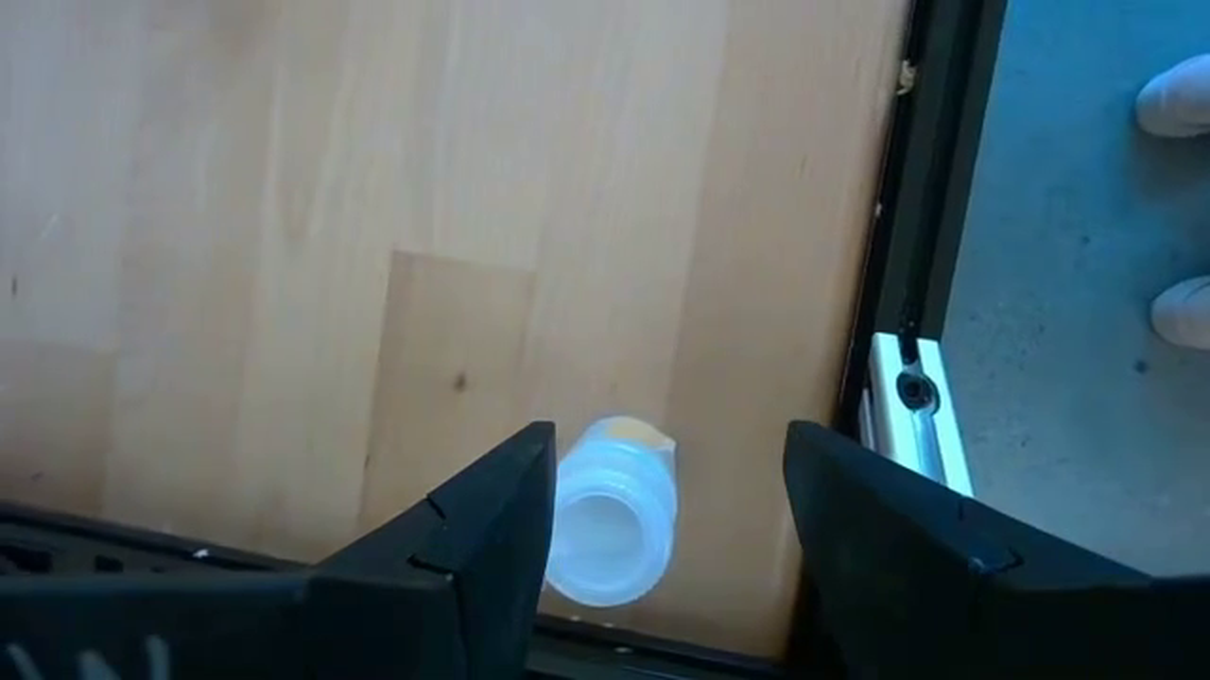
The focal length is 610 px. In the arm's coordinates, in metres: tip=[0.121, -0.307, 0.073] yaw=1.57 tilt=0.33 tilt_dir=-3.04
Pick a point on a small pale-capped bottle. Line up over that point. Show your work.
Small pale-capped bottle: at (609, 526)
Where the gripper would land: (654, 402)
Offset right in the image ≈ -0.012 m
Offset up in the image ≈ -0.020 m
Image right, in the arm's axes = (cos(yaw), sin(yaw)) = (cos(1.57), sin(1.57)) = (0.001, 1.000)
Image up, in the arm's axes = (-sin(yaw), cos(yaw)) = (-1.000, 0.001)
Move = offset right × image right + offset up × image up = -0.012 × (0.001, 1.000) + (-0.020) × (-1.000, 0.001) = (0.020, -0.012) m
Goal = tip + move = (0.121, -0.307) + (0.020, -0.012) = (0.141, -0.319) m
Length of the move = √(0.020² + (-0.012)²) = 0.023 m
Lined up already (within 0.02 m)? 0.023 ≥ 0.02, so no
